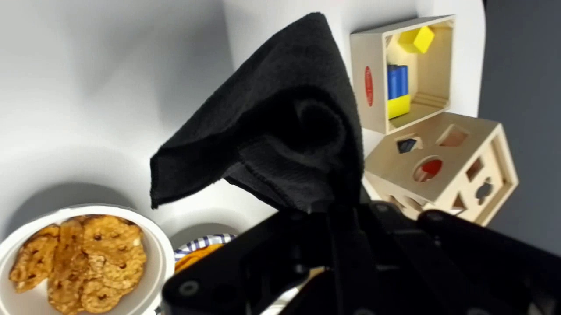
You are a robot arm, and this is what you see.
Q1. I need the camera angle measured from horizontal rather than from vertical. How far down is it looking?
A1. 56 deg

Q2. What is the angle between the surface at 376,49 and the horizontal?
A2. 88 deg

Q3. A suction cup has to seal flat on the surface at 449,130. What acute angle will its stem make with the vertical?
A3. 89 deg

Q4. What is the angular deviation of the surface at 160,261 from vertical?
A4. 31 deg

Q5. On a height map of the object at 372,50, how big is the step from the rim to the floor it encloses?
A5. 0.056 m

